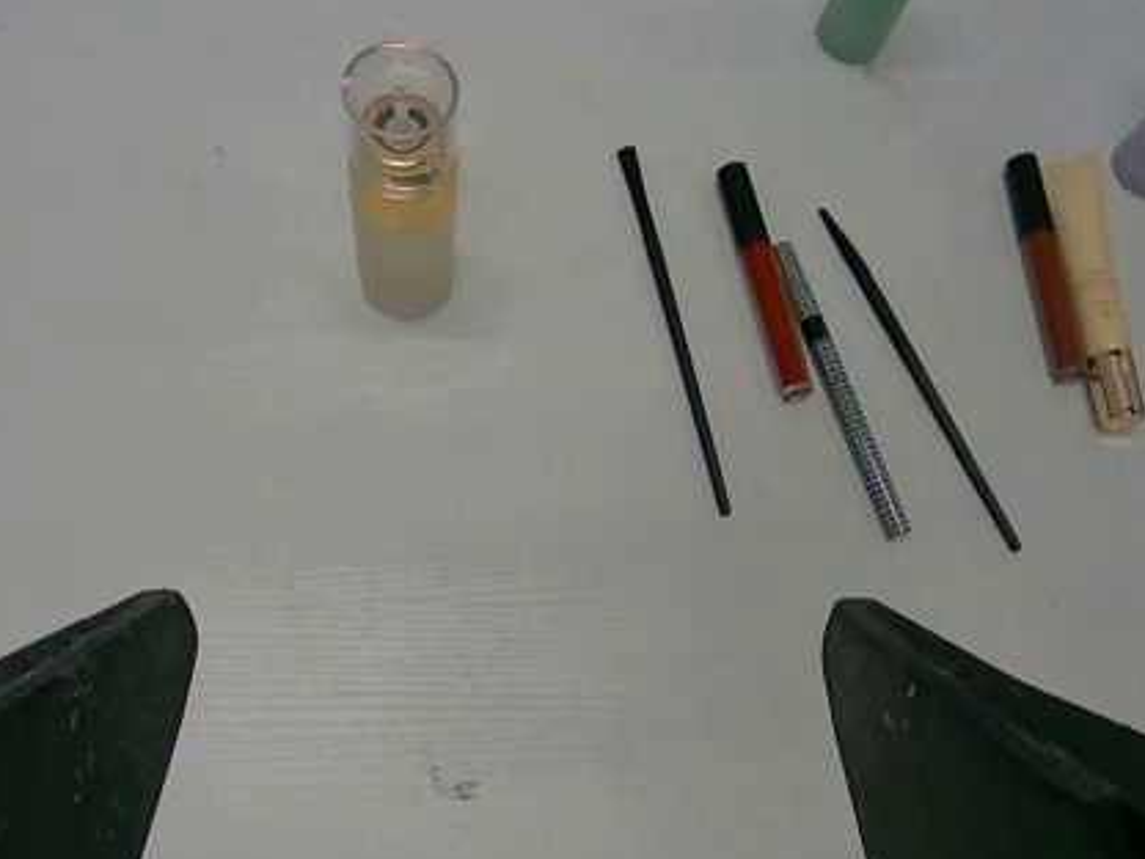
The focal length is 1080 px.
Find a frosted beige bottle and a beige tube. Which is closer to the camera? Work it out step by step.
Frosted beige bottle: at (403, 92), depth ≈ 31.5 cm
Beige tube: at (1074, 180), depth ≈ 45.9 cm
Depths: 31.5 < 45.9
Closer: frosted beige bottle
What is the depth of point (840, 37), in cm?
46.7
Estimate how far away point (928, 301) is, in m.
0.44
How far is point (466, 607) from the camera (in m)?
0.39
